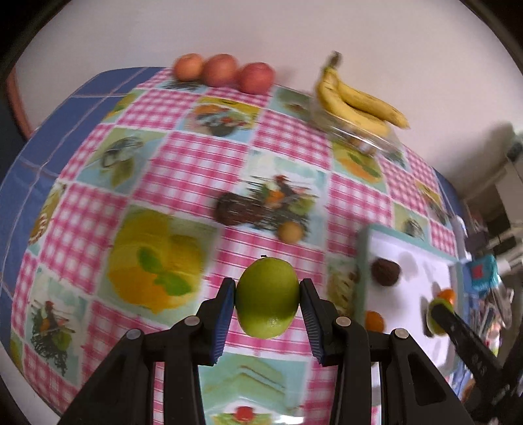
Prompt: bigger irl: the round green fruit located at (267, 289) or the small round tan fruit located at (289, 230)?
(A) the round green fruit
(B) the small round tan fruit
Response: A

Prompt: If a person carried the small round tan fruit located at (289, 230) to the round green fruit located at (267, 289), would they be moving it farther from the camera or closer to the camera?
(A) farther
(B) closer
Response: B

